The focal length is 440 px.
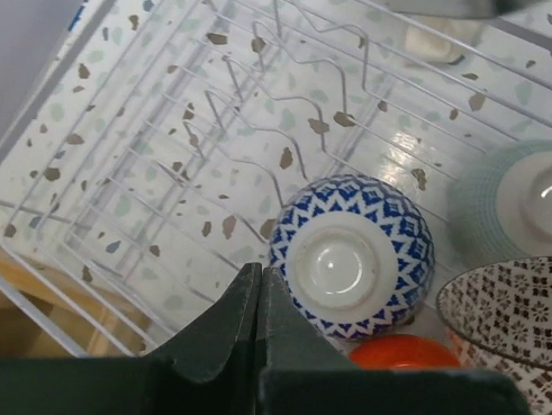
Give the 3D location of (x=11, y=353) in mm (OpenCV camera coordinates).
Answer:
(-241, 133, 403)

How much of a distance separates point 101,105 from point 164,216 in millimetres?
141

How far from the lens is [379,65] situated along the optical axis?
37.8cm

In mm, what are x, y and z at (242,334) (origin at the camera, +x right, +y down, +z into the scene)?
(-7, 26, 89)

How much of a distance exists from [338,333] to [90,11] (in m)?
0.423

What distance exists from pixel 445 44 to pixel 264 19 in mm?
170

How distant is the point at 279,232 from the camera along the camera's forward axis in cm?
28.5

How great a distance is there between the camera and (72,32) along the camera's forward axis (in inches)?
18.66

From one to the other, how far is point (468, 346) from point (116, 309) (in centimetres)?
26.3

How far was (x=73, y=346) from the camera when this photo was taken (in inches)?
10.88

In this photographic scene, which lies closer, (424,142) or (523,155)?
(523,155)

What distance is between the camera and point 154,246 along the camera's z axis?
15.63 inches

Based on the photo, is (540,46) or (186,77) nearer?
(540,46)

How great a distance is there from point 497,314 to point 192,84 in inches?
12.94

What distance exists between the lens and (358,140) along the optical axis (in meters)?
0.371

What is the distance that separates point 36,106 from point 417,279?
29.1 centimetres

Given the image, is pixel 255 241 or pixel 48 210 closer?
pixel 255 241

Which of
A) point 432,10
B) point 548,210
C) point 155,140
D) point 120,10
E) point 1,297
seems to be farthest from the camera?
point 120,10

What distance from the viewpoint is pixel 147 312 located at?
372 millimetres

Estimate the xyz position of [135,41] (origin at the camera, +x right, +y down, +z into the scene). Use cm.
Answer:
(-14.3, -17.0, 44.7)

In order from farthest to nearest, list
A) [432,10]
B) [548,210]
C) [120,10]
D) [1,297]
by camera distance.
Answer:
1. [120,10]
2. [1,297]
3. [548,210]
4. [432,10]

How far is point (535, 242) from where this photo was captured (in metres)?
0.260

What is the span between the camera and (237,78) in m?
0.410
